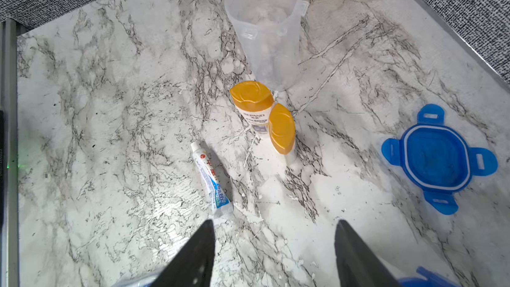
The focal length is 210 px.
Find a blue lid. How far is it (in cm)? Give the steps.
Position in the image: (434, 155)
Endpoints: (414, 182), (460, 135)
Apparent size = sqrt((460 - 414)**2 + (182 - 135)**2) = 66 px
True size ~ 8.7 cm
Distance = focal length * true size / apparent size = 210 * 8.7 / 66 = 27.7 cm
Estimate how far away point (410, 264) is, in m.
0.241
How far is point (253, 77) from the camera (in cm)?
34.4
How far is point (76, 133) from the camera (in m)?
0.340
